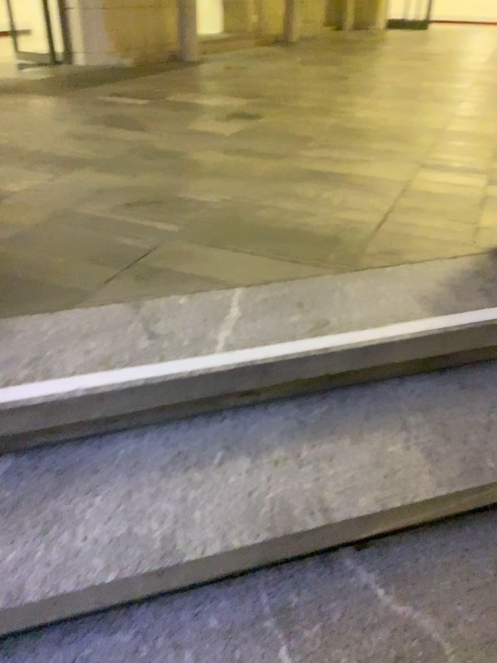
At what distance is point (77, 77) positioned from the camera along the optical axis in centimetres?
494

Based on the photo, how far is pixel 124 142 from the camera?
2914 millimetres

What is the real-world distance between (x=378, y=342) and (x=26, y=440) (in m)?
0.82

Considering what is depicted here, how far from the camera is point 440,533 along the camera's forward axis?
3.96ft

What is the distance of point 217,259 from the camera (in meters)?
1.68

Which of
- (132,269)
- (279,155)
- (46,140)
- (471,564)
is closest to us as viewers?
(471,564)

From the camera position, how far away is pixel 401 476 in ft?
3.73

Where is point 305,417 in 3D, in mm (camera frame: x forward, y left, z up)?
(1296, -136, -217)

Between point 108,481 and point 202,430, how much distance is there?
9.3 inches

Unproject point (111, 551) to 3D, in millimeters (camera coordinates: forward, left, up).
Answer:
(983, 241, -403)

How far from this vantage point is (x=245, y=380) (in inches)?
48.7

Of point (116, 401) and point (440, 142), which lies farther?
point (440, 142)

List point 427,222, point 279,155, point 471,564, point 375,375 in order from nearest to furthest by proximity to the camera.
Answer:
point 471,564 < point 375,375 < point 427,222 < point 279,155

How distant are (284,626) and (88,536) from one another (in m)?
0.40

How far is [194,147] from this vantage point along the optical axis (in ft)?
9.35

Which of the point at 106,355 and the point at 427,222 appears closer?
the point at 106,355

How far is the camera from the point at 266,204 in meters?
2.11

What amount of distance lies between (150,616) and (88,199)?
5.09 feet

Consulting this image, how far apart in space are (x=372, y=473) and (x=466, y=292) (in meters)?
0.63

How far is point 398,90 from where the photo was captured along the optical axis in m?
4.59

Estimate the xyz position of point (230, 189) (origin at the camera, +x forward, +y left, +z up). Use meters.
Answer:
(2.26, 0.07, 0.55)

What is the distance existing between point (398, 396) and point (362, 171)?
57.8 inches

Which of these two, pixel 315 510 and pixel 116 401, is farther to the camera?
pixel 116 401
